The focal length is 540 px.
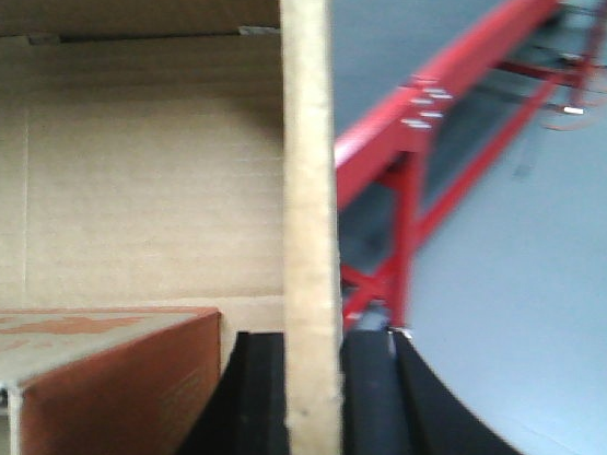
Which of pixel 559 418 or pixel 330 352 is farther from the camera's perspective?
pixel 559 418

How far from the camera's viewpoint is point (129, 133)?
0.27 meters

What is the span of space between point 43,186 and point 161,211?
6.3cm

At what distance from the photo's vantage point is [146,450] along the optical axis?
180 mm

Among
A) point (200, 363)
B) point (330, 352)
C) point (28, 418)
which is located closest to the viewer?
point (330, 352)

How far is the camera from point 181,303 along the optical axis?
0.866ft

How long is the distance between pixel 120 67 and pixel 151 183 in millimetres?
61

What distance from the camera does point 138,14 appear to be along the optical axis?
0.23 m

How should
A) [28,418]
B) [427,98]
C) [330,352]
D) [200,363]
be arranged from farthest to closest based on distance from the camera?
[427,98], [200,363], [28,418], [330,352]

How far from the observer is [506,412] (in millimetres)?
1068

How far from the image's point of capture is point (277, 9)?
0.740 ft

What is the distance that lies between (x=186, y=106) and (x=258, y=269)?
89 millimetres

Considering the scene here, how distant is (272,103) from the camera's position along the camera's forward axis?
0.27 meters

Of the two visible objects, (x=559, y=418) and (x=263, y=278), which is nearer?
(x=263, y=278)

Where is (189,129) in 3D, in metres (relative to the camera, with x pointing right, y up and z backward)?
(-0.056, 0.049, -0.271)

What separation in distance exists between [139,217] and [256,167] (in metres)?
0.06

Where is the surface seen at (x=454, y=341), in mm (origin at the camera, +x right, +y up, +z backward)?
(314, -238, -1127)

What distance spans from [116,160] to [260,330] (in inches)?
4.36

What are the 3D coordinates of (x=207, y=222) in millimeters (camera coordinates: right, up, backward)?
(-47, 2, -268)

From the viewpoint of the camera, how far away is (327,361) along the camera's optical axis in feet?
0.26

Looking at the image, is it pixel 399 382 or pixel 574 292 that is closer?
pixel 399 382

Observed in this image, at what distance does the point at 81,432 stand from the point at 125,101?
0.18 metres

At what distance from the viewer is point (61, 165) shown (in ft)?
0.91
